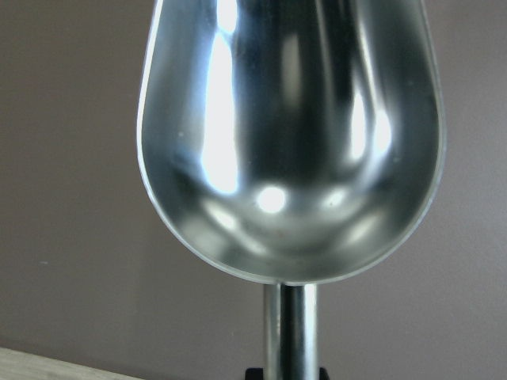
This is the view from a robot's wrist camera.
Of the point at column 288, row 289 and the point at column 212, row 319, the point at column 212, row 319 is lower.
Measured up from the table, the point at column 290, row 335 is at 23 cm.
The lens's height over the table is 34 cm.
